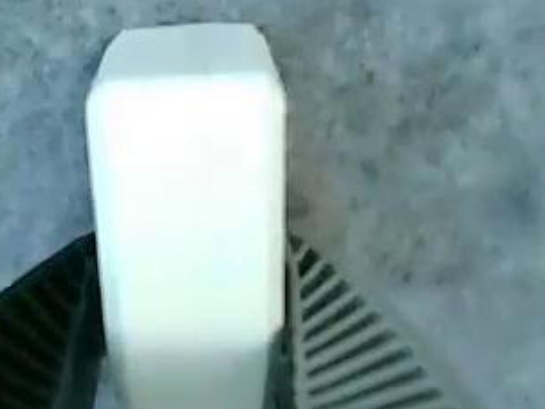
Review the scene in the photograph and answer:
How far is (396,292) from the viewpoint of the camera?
155 mm

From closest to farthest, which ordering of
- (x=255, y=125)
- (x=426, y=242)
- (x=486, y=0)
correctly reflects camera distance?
1. (x=255, y=125)
2. (x=486, y=0)
3. (x=426, y=242)

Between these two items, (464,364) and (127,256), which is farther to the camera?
(464,364)

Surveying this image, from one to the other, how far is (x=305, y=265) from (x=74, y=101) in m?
0.042

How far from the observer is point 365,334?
105 mm

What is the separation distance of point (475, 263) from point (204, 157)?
0.233ft

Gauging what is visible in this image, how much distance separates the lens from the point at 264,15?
0.390 feet

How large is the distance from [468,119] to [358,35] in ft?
0.084

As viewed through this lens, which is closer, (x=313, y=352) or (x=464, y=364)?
(x=313, y=352)

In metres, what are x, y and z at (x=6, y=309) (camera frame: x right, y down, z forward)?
(-0.035, 0.014, 0.105)

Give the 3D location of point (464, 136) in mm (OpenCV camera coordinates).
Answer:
(31, -11, 139)

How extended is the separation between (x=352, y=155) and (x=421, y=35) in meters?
0.022

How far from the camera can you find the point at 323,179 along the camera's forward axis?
13.7cm

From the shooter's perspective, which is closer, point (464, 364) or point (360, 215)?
point (360, 215)

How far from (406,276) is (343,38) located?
0.050 metres

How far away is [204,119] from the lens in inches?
3.94

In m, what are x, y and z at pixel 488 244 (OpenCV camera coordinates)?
(0.038, 0.007, 0.153)

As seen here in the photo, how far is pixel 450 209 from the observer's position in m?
0.146

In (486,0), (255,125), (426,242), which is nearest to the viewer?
(255,125)

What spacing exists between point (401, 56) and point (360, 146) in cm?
1.6

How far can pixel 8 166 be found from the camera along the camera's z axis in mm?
123

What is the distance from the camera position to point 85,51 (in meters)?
0.116

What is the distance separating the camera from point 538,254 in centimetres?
15.7
